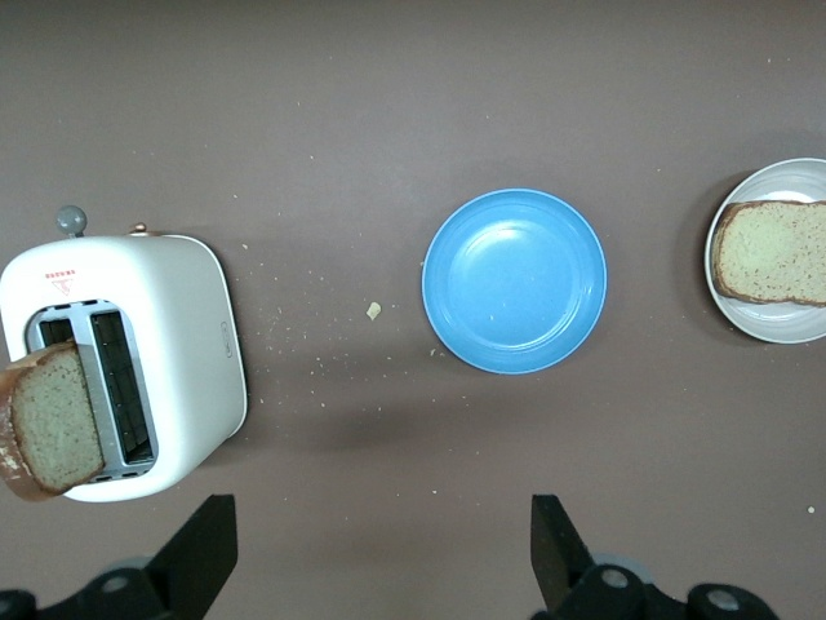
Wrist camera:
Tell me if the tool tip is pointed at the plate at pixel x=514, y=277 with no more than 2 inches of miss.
No.
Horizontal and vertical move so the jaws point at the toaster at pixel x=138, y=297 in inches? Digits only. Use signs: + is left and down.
[+8, -2]
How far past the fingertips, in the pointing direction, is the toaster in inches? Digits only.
9
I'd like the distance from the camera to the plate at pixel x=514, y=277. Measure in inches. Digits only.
22
